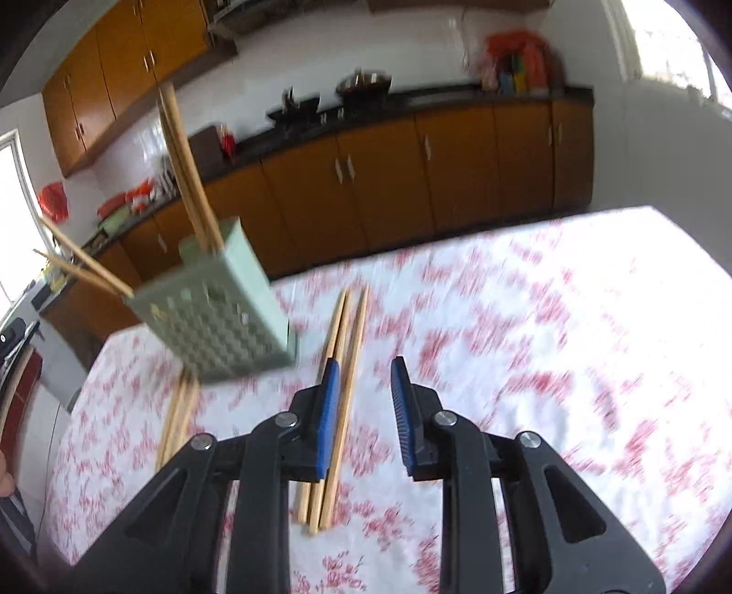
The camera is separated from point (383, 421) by 20.6 centimetres.
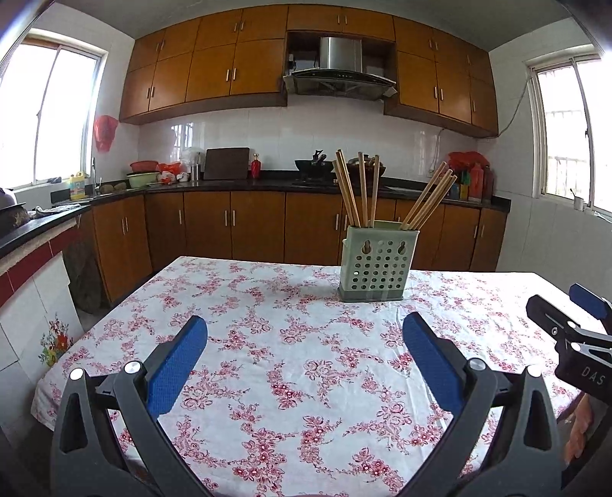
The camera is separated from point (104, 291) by 110.5 centimetres.
